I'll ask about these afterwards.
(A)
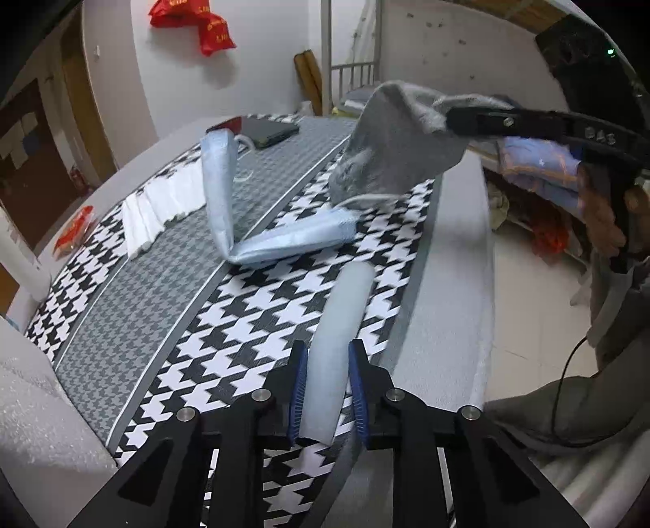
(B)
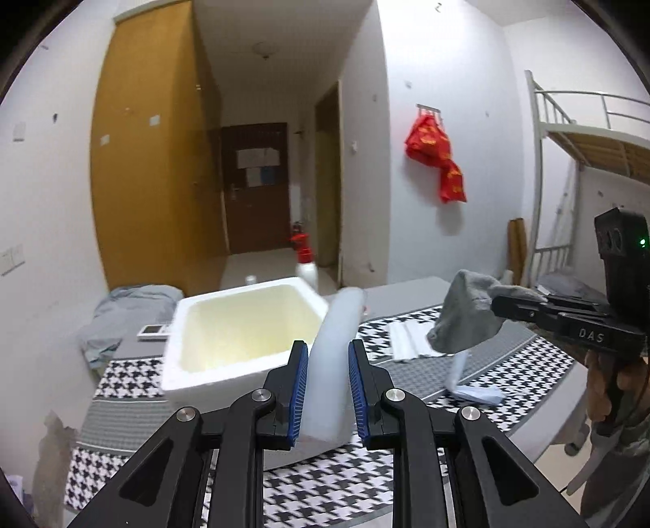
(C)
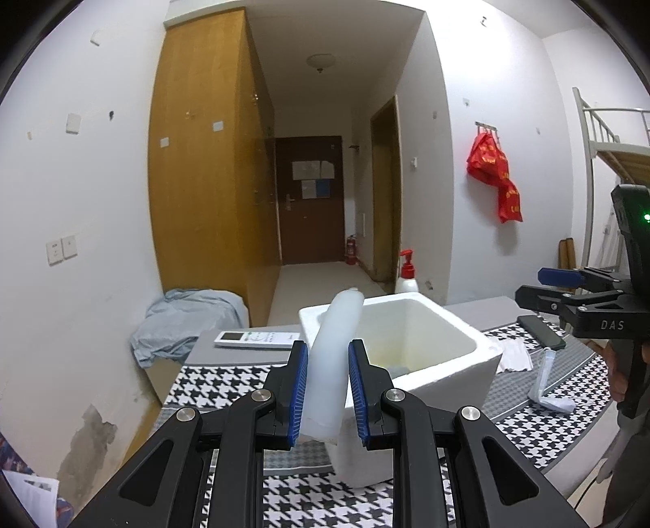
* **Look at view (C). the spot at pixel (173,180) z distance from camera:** 1.180 m
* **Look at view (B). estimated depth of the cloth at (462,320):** 0.208 m
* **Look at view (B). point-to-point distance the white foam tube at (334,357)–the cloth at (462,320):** 0.151 m
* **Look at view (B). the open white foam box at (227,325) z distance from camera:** 0.311 m
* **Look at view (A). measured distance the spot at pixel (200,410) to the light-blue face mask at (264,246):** 0.098 m
